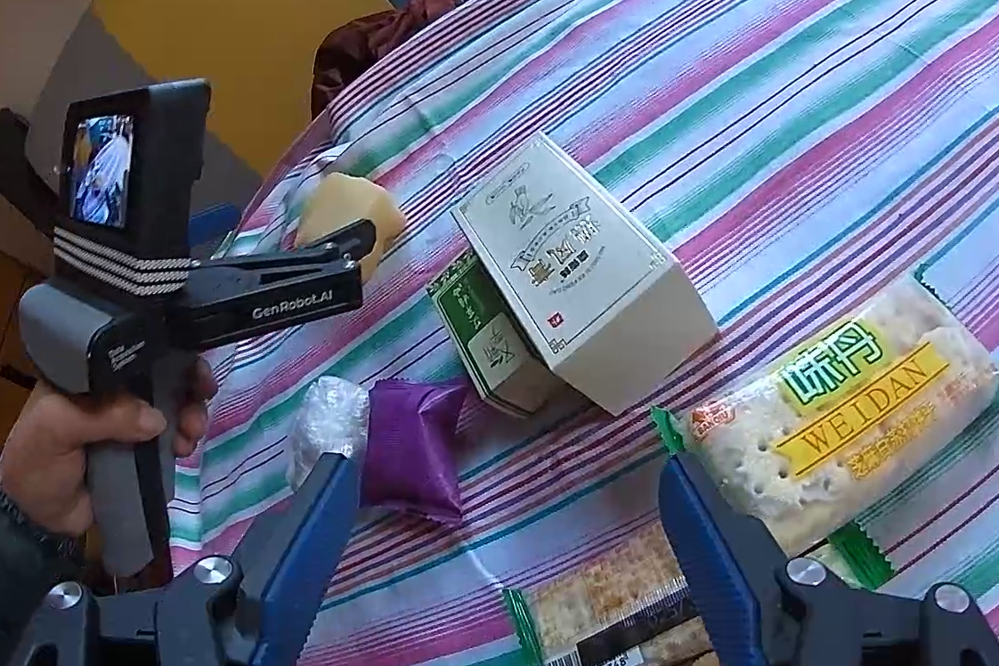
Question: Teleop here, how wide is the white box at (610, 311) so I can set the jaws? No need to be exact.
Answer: 51 mm

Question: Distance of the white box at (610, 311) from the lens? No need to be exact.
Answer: 164 mm

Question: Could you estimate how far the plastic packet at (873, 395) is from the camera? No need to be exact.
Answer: 123 mm

